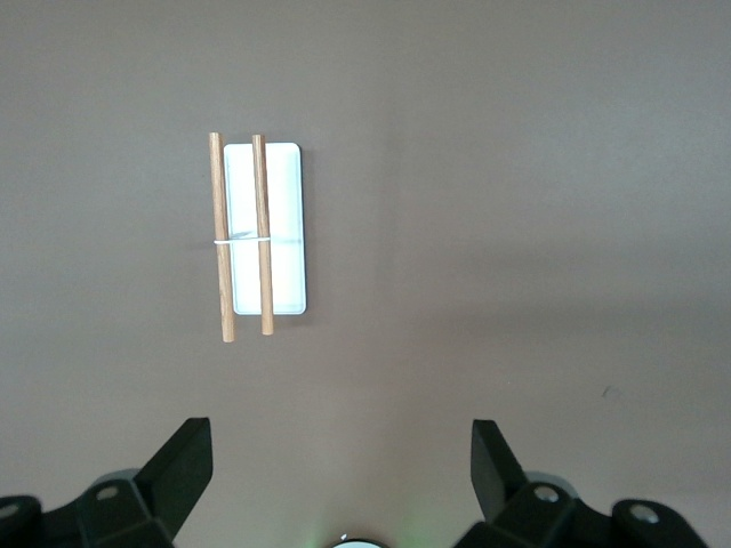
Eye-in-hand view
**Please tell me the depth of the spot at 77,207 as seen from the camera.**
In camera coordinates, the spot at 77,207 has a depth of 63.4 cm.

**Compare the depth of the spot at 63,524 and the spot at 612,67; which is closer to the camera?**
Comparing the spot at 63,524 with the spot at 612,67, the nearer to the camera is the spot at 63,524.

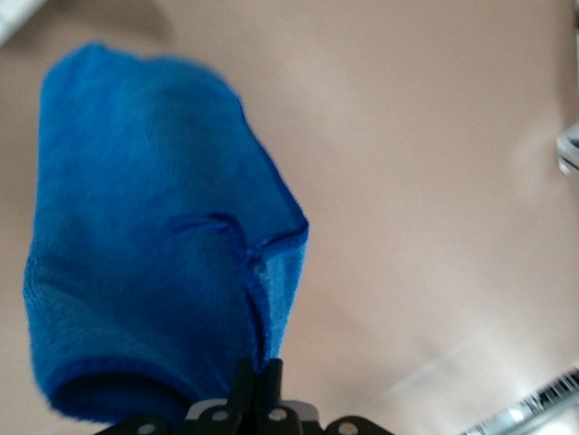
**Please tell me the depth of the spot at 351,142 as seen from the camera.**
In camera coordinates, the spot at 351,142 has a depth of 49.9 cm.

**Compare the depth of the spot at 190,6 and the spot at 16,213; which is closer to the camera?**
Comparing the spot at 190,6 with the spot at 16,213, the nearer to the camera is the spot at 190,6.

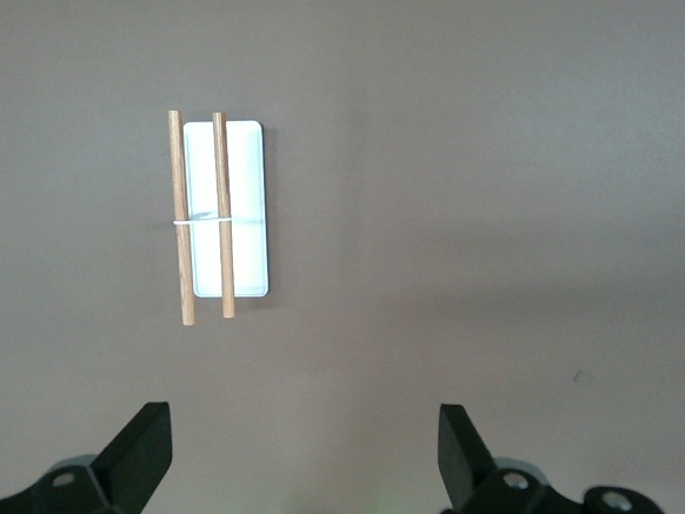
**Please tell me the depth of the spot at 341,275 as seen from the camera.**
In camera coordinates, the spot at 341,275 has a depth of 64.3 cm.

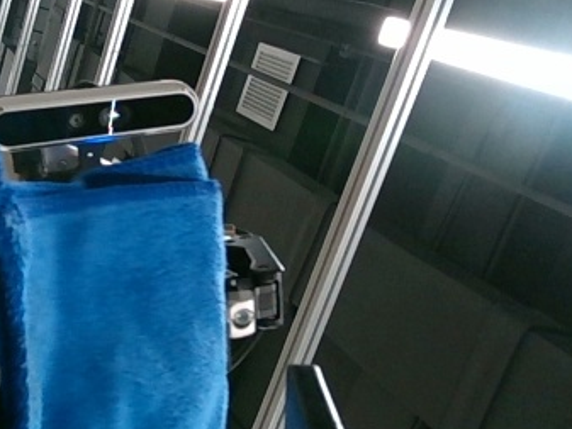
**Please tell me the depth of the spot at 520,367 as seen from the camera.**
In camera coordinates, the spot at 520,367 has a depth of 244.6 cm.

